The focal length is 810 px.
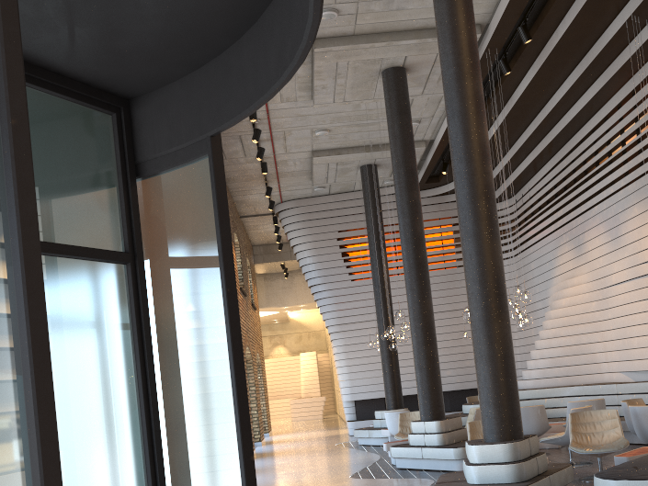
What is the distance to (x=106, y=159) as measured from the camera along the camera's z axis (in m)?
3.47

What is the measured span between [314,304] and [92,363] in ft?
100

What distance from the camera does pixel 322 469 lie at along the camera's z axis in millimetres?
13193

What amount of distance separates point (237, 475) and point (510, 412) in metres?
4.68

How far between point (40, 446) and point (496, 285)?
686 centimetres

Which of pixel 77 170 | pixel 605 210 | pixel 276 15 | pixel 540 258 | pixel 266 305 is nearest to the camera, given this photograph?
pixel 276 15

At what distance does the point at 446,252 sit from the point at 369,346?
10.9 ft

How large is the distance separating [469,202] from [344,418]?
69.6 feet

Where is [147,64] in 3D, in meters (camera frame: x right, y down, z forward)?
(-0.68, -0.68, 3.28)

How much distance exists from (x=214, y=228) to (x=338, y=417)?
2932cm

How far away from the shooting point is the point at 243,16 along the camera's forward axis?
296 centimetres

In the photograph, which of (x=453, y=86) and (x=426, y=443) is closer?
(x=453, y=86)

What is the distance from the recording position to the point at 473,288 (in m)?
7.56

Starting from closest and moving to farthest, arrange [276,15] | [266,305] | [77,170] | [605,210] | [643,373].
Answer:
[276,15]
[77,170]
[643,373]
[605,210]
[266,305]

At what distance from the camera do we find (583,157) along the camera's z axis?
14.6 meters

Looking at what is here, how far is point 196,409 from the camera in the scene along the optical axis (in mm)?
3333

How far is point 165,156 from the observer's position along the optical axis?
350 centimetres

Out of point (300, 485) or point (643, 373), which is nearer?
point (300, 485)

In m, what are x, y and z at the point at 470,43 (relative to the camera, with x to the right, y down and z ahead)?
(1.38, -1.86, 7.91)

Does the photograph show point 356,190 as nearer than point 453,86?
No

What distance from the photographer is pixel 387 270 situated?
17.5 metres

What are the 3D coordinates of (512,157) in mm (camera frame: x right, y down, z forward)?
(3848, -1725, 16791)

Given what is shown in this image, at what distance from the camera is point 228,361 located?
3.22 metres
